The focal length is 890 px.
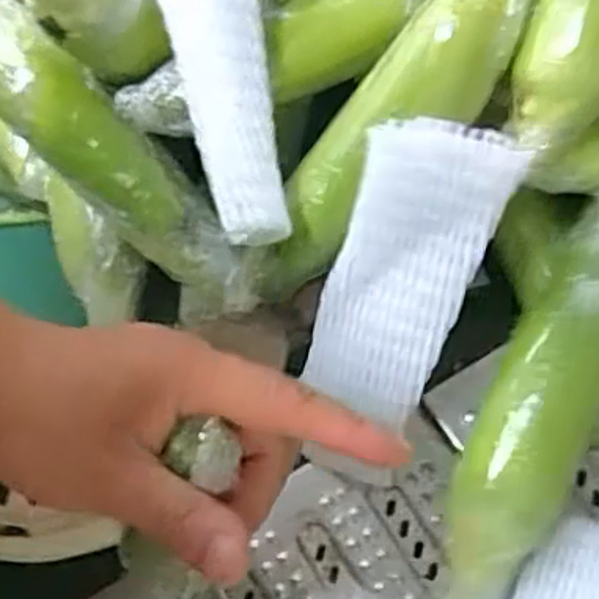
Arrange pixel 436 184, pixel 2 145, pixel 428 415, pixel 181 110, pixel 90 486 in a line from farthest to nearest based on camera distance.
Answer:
pixel 2 145
pixel 428 415
pixel 181 110
pixel 436 184
pixel 90 486

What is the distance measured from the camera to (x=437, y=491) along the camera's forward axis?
515mm

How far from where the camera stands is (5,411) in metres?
0.308

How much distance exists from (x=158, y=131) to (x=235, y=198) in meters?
0.085

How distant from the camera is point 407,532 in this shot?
510mm

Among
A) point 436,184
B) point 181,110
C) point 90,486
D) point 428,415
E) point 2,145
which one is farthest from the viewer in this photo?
point 2,145

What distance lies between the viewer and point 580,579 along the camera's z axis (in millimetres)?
437

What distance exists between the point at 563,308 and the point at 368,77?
6.15 inches

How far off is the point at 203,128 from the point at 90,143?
77mm

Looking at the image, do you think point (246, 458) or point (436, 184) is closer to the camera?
point (246, 458)

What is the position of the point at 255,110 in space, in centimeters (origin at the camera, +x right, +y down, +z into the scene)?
(-2.2, -9.4, 44.4)

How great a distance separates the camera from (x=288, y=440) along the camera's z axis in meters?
0.333

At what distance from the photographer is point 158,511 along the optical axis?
301mm

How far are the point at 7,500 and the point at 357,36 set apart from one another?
0.307 meters

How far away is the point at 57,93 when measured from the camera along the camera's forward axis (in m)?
0.496

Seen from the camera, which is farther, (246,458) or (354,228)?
(354,228)

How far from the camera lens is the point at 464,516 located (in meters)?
0.451

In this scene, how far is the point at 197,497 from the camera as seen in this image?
0.303 meters

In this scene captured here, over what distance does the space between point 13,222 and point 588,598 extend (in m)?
0.423

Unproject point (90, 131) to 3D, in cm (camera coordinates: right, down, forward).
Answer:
(-11.6, -9.4, 49.9)

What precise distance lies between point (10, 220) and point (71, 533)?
22.4 centimetres

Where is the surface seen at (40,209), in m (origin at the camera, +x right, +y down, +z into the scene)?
(-0.174, -0.060, 0.604)

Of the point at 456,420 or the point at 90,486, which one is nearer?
the point at 90,486
